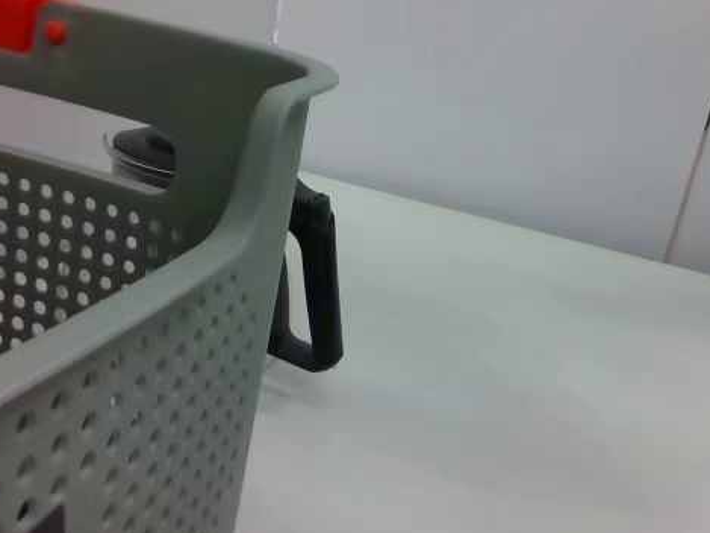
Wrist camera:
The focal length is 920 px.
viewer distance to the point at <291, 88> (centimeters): 25.5
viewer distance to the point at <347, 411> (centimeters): 48.5
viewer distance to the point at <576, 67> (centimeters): 79.2
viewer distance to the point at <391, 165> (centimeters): 87.1
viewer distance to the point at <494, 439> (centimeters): 48.1
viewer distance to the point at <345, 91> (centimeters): 86.2
